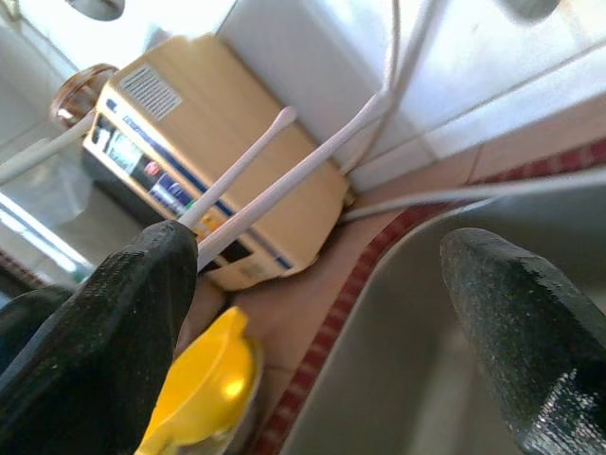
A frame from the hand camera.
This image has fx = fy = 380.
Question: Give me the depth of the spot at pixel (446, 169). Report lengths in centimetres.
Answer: It's roughly 39.0 cm from the lens.

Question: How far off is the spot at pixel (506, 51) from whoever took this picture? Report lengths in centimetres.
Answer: It's 30.8 cm away.

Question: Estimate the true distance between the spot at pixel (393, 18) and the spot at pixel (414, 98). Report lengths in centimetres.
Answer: I'd say 7.9 cm.

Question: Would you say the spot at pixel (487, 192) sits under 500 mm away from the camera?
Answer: yes

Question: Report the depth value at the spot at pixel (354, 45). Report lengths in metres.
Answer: 0.375 m or so.

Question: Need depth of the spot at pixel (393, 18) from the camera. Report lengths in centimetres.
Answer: It's about 33.3 cm away.

